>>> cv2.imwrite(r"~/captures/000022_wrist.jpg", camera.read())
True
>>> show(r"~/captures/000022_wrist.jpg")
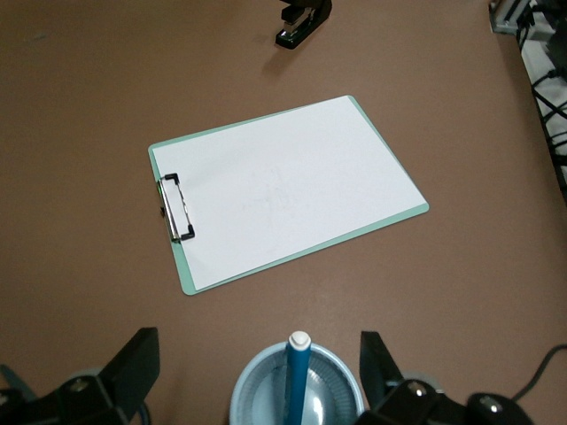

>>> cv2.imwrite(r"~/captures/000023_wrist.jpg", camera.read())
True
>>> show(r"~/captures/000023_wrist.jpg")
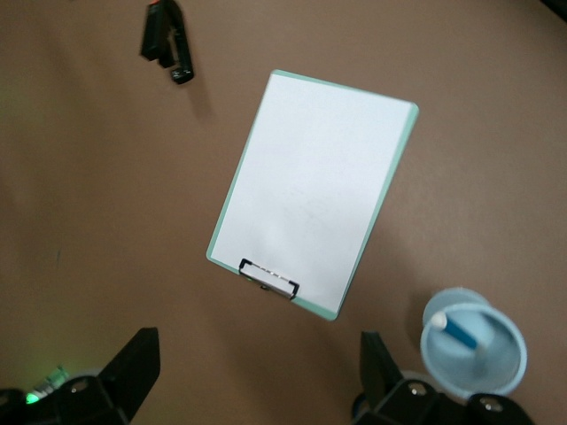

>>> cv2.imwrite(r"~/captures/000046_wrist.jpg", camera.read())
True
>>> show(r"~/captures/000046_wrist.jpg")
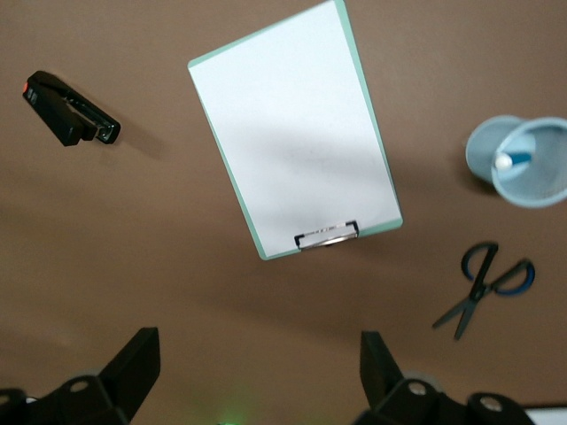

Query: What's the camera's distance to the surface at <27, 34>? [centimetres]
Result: 50.3 cm
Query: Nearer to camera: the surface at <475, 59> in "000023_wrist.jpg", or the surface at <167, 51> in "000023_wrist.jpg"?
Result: the surface at <475, 59> in "000023_wrist.jpg"
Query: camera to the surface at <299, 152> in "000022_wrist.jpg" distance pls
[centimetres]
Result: 46.3 cm
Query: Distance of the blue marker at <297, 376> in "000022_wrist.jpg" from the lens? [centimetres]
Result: 23.8 cm
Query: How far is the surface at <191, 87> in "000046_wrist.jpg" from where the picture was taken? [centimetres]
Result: 48.3 cm
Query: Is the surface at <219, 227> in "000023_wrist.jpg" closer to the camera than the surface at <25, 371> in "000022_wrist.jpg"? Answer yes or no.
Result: no
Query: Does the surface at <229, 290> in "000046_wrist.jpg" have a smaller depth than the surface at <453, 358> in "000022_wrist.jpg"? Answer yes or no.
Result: no
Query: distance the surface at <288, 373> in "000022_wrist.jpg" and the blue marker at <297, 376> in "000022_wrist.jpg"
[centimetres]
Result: 0.7 cm
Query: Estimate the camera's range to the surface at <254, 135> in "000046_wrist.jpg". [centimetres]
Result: 48.7 cm
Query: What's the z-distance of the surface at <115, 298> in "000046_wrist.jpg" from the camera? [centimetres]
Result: 62.1 cm
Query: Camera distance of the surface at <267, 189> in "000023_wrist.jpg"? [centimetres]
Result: 51.0 cm
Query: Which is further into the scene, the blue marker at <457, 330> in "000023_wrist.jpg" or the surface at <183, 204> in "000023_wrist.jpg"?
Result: the surface at <183, 204> in "000023_wrist.jpg"
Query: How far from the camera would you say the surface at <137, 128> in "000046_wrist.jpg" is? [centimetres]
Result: 51.6 cm
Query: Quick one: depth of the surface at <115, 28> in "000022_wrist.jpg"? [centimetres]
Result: 59.8 cm
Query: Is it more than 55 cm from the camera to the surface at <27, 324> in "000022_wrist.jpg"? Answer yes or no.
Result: no
